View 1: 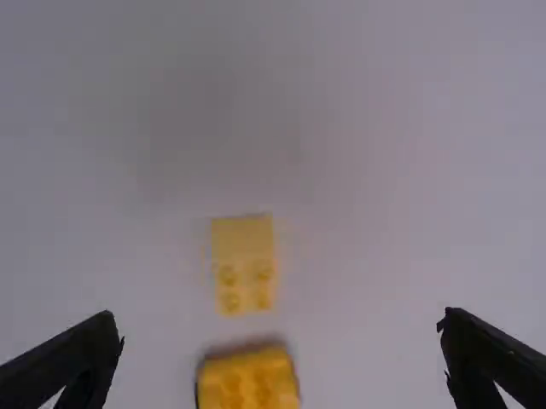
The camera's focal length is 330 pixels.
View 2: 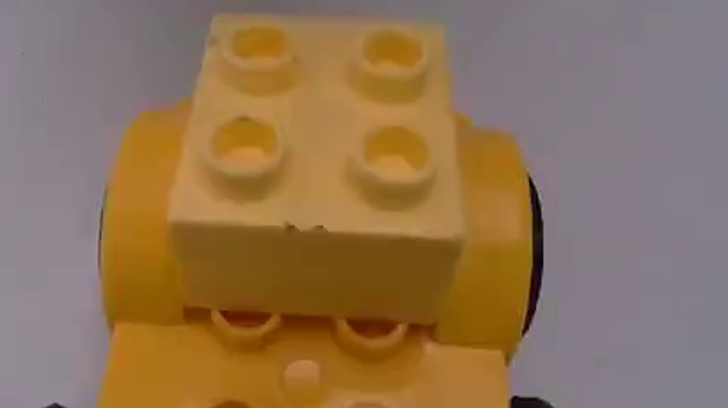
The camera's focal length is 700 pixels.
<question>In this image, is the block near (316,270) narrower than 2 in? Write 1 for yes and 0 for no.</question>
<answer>1</answer>
